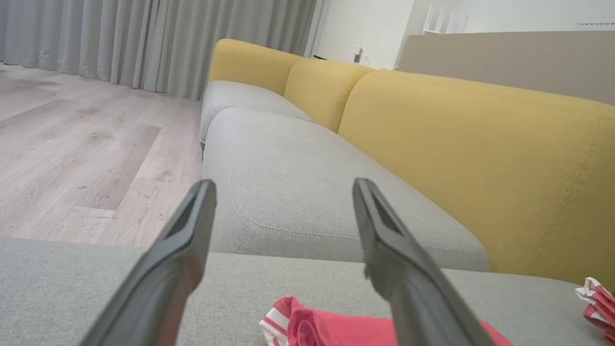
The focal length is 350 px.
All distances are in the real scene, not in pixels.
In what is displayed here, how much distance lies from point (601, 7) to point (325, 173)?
3.884 ft

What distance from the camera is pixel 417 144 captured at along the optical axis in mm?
1100

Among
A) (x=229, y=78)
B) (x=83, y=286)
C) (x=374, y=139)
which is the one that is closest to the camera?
(x=83, y=286)

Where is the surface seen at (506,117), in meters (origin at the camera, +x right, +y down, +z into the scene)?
(0.464, -0.130, 0.834)

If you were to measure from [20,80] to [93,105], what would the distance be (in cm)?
73.8

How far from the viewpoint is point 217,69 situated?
8.668 feet

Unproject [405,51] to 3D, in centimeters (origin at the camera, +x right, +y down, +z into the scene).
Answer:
(51.3, -64.0, 183.3)

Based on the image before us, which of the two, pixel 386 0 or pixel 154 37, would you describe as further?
pixel 154 37

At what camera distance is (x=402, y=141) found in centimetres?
118.5

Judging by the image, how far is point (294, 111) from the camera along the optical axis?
1.899 meters

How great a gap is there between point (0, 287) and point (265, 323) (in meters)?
0.217

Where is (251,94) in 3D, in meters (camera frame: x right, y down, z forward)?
(-0.336, -0.473, 2.045)

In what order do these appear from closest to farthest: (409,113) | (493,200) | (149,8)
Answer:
1. (493,200)
2. (409,113)
3. (149,8)

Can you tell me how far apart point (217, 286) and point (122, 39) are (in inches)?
137.32

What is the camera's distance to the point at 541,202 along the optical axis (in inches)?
28.34

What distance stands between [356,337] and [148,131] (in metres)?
2.032

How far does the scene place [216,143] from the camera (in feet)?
3.538

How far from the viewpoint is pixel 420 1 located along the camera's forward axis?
1807mm

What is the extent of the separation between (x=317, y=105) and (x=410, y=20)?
2.157 ft

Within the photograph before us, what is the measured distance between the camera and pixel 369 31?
2253mm

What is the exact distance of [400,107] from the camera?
1244mm

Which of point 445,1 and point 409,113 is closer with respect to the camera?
point 409,113

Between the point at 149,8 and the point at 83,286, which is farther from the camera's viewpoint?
the point at 149,8
